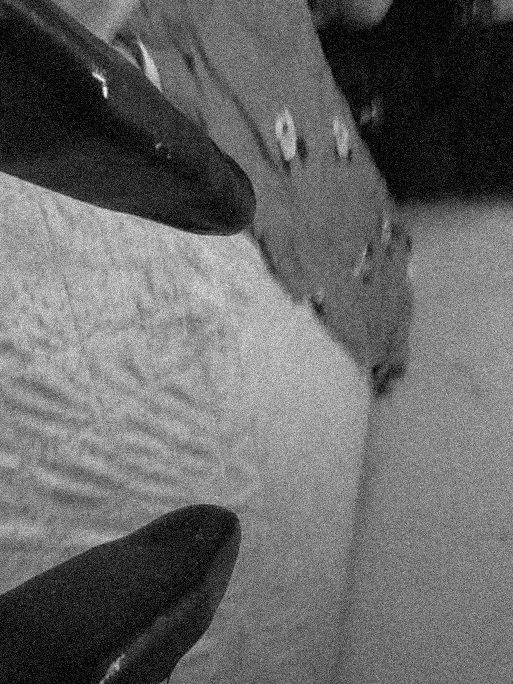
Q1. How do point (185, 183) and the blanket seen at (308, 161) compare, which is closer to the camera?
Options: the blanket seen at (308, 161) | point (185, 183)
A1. point (185, 183)

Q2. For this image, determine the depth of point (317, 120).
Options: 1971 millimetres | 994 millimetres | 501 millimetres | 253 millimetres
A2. 994 millimetres

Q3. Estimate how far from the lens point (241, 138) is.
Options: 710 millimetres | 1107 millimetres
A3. 710 millimetres

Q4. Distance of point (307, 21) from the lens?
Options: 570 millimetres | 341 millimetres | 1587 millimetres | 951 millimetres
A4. 951 millimetres

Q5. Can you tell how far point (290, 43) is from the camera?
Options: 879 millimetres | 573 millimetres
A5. 879 millimetres

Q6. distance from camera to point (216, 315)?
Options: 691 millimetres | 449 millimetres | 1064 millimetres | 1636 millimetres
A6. 691 millimetres

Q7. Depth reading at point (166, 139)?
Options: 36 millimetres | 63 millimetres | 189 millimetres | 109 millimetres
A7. 63 millimetres

